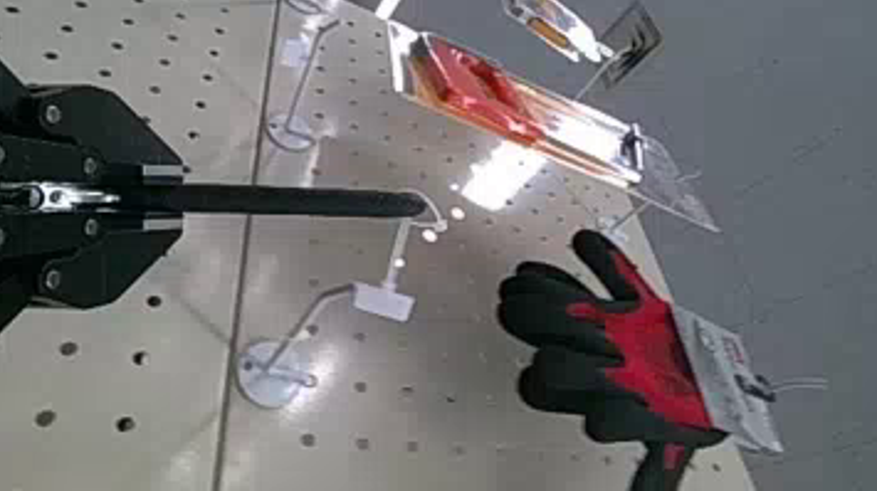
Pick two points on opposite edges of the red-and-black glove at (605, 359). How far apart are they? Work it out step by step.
True size ≈ 13.3 cm
Edges: (517, 271), (693, 447)
Apparent size = √((693 − 517)² + (447 − 271)²) = 249 px
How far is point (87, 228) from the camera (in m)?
0.111
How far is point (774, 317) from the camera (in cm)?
124.2
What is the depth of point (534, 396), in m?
0.254
